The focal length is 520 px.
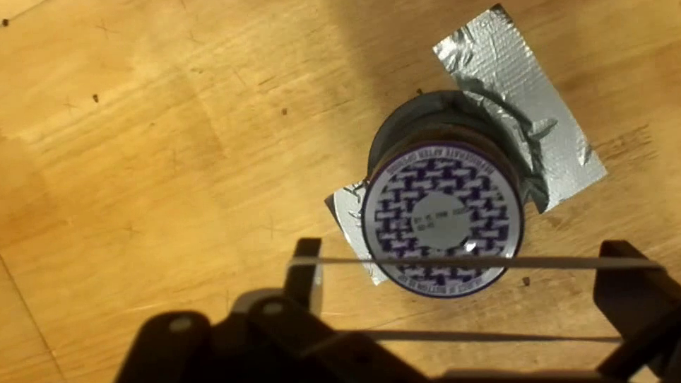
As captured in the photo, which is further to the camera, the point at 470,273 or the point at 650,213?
the point at 650,213

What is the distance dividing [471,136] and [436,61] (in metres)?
0.12

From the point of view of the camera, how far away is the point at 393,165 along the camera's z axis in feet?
0.68

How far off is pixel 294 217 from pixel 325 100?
3.36 inches

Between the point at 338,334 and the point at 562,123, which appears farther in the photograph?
the point at 562,123

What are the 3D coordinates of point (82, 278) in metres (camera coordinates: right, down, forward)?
(-0.201, 0.068, 0.415)

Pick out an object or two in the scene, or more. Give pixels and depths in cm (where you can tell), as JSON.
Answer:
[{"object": "tabletop", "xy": [192, 138], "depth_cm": 37.5}, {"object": "cup", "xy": [442, 220], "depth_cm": 20.8}, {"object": "rubber band", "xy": [549, 264]}]

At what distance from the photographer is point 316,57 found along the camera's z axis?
0.34 m

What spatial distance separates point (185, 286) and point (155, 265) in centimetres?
2.8

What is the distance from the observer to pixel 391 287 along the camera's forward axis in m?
0.36

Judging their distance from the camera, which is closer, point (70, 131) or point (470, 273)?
point (470, 273)

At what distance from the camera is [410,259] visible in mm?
212

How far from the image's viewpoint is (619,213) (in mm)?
321

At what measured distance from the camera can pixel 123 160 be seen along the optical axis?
1.277 ft

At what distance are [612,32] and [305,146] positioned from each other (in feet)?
0.67

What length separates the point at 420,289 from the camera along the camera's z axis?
214 mm

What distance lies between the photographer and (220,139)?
370mm

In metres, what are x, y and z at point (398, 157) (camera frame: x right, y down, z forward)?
(0.023, -0.013, 0.206)
